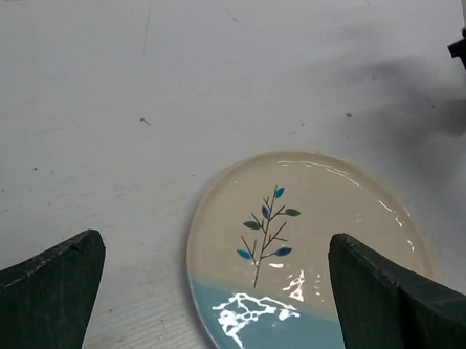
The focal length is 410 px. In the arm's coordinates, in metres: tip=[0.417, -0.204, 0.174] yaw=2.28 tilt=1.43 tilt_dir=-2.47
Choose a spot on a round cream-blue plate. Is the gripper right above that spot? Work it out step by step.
Round cream-blue plate: pixel (265, 222)
Where the gripper would land: (166, 335)
Offset right in the picture: about 0.072 m
Offset up in the picture: about 0.090 m
Picture right, in the arm's axes = (cos(yaw), sin(yaw)) = (cos(2.28), sin(2.28)) = (-0.651, 0.759)
Picture up, in the arm's axes = (-sin(yaw), cos(yaw)) = (-0.759, -0.651)
Move = offset right * picture right + offset up * picture up = 0.072 * (-0.651, 0.759) + 0.090 * (-0.759, -0.651) = (-0.115, -0.004) m
New position = tip + move = (0.417, -0.204) + (-0.115, -0.004) = (0.302, -0.208) m
Length of the move = sqrt((-0.115)^2 + (-0.004)^2) = 0.115 m
Lined up (within 0.02 m)? 0.115 >= 0.02, so no
